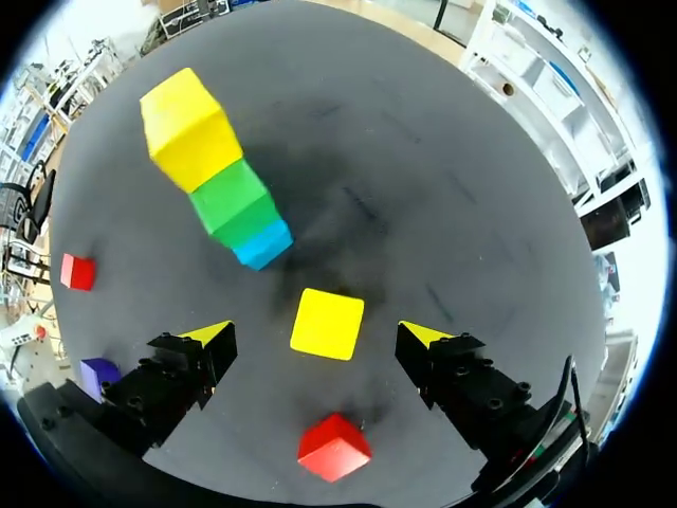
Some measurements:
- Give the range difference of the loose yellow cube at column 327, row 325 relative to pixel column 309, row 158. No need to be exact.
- Approx. -0.06 meters
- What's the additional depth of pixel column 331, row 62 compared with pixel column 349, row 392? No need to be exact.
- Approx. 0.08 meters
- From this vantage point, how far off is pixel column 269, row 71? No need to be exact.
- Approx. 0.19 meters
